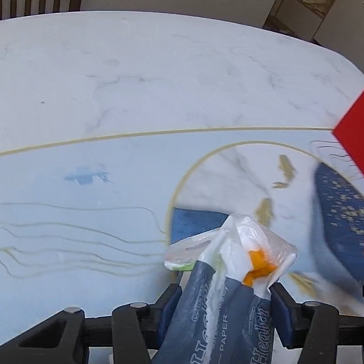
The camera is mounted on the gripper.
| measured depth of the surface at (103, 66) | 33.2 cm |
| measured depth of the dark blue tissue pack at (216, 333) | 10.0 cm |
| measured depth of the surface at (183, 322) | 10.0 cm |
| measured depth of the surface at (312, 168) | 30.6 cm |
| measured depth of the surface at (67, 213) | 21.2 cm |
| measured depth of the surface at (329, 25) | 211.8 cm |
